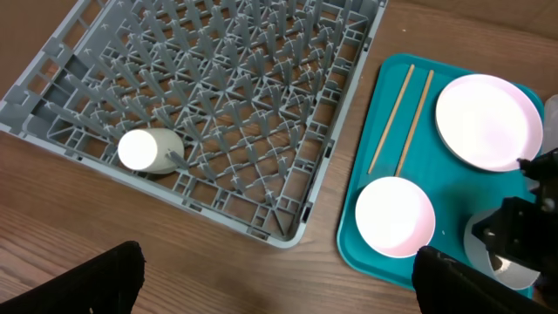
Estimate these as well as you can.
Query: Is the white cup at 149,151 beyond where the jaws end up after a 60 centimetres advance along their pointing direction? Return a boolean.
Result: false
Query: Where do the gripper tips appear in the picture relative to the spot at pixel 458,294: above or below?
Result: In the picture, the gripper tips are above the spot at pixel 458,294.
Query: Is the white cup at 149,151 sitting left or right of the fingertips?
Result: Left, I think.
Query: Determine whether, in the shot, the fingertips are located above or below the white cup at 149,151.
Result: In the shot, the fingertips are below the white cup at 149,151.
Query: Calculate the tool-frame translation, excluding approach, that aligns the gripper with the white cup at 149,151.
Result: The gripper should go 18.1 centimetres left and 9.2 centimetres down.
